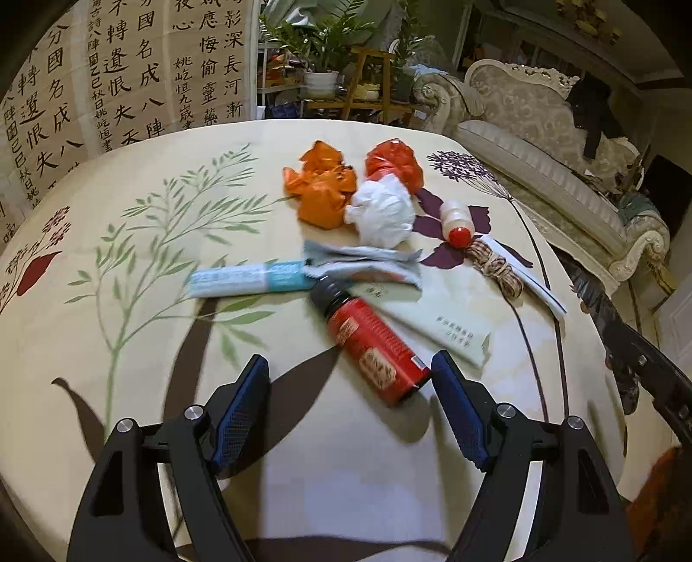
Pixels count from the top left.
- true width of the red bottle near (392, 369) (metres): 0.022
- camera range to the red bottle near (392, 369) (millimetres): 107
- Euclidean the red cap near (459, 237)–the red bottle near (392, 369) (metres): 0.120
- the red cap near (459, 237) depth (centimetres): 18.0
